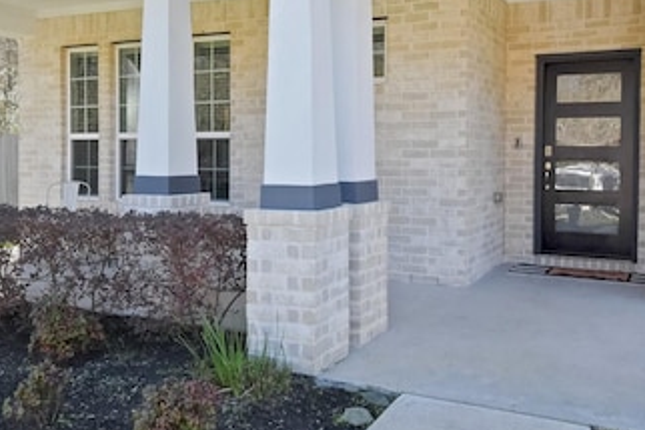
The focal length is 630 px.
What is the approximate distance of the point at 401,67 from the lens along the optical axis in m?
6.48

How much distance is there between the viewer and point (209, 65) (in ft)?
25.9

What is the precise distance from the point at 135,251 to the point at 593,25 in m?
5.35

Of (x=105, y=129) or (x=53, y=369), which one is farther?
(x=105, y=129)

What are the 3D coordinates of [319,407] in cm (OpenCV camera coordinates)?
(0, 107, 371)

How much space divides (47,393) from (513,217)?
5.43 meters

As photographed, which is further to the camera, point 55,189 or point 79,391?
point 55,189

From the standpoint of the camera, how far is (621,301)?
5682mm

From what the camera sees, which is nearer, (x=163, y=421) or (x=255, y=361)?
(x=163, y=421)

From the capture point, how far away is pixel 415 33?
6349mm

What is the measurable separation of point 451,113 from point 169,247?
10.3 feet

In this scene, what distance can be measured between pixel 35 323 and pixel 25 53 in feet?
18.6

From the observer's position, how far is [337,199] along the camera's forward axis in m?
4.39

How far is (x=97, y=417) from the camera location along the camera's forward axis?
12.3 ft

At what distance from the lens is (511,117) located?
734 cm

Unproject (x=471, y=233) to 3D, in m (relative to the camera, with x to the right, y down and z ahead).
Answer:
(1.54, 0.17, 6.46)

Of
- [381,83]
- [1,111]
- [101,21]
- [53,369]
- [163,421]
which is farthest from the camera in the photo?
[1,111]

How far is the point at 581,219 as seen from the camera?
724cm

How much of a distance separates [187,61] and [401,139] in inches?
90.5

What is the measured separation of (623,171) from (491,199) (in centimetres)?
153

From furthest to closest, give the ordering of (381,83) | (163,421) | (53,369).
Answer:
1. (381,83)
2. (53,369)
3. (163,421)

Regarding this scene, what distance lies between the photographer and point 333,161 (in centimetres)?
433

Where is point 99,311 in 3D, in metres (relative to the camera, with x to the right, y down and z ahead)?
(-1.73, 0.73, 5.19)
